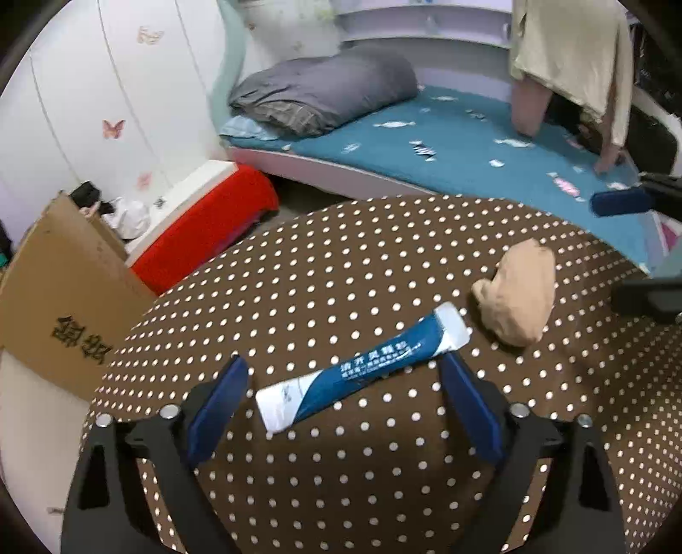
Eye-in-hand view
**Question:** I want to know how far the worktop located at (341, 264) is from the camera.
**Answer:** About 167mm.

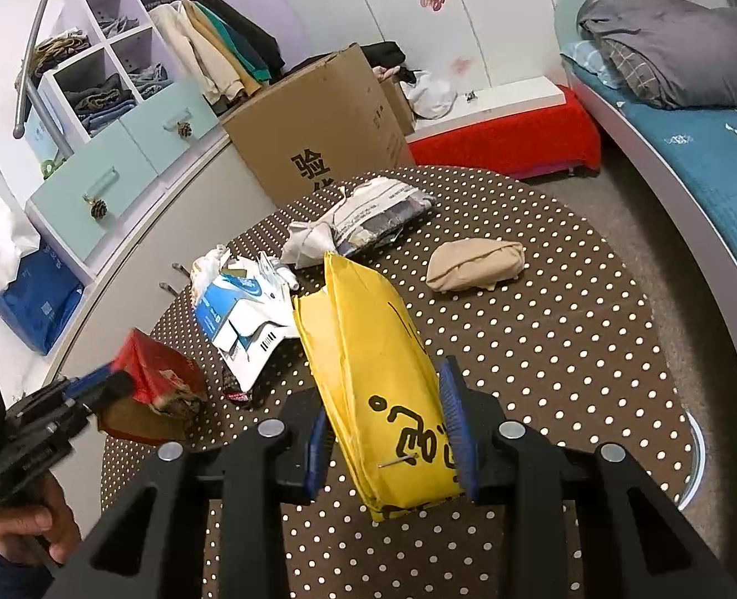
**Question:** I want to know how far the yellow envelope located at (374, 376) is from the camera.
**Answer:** About 97mm.

